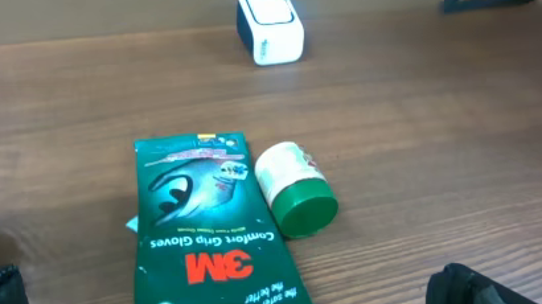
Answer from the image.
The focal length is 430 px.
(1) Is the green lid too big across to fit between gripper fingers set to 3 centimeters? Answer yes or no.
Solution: yes
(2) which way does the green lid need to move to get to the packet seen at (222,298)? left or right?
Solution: left
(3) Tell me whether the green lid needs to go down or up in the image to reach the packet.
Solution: down
